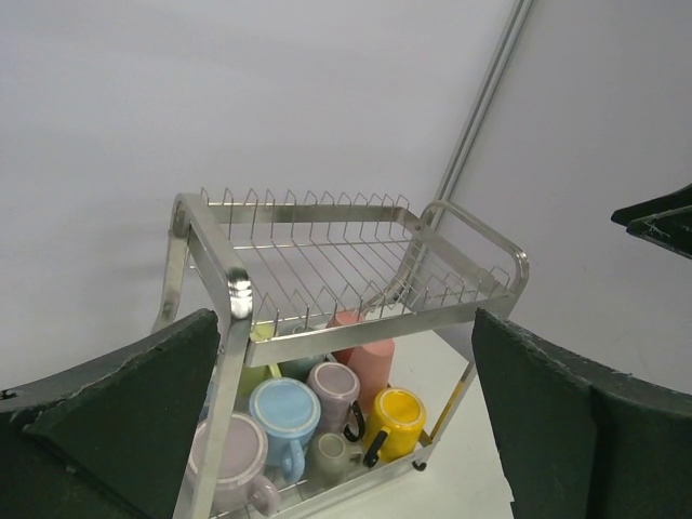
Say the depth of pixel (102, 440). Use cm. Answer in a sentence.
The distance between the lens and pixel (102, 440) is 7.9 centimetres.
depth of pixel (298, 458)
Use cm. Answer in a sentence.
In this image, the depth of pixel (298, 458) is roughly 55.4 centimetres.
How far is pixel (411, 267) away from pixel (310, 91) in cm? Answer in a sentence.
A straight line from pixel (411, 267) to pixel (310, 91) would be 32.9 centimetres long.
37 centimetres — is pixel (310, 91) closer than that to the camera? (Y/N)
N
